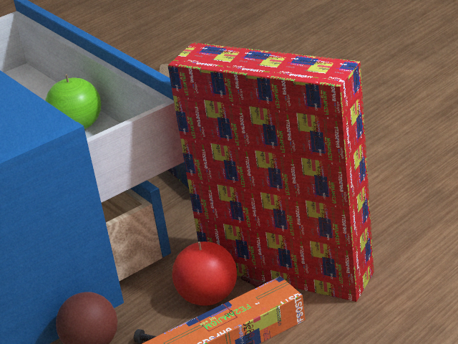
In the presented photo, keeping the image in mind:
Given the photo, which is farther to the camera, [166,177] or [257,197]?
[166,177]

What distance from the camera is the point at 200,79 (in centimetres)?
111.5

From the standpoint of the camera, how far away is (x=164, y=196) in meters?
1.414

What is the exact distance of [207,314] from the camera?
44.86 inches

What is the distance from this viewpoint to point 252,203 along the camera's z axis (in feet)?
3.858

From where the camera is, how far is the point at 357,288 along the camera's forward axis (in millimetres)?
1178

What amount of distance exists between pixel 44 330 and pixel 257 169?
11.68 inches

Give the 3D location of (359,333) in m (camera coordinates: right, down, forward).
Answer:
(0.140, 0.173, 1.139)

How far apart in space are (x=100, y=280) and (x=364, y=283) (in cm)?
29.8

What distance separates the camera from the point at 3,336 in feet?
3.762

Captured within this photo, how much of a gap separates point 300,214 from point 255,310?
4.51 inches

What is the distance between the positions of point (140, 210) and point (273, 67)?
0.251 metres

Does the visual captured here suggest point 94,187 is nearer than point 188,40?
Yes

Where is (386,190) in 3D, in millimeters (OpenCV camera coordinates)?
(201, 24, 1359)

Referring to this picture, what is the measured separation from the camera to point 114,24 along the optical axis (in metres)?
1.911

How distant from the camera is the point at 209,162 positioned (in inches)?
46.17

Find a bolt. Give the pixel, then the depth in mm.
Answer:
(142, 336), 1164 mm
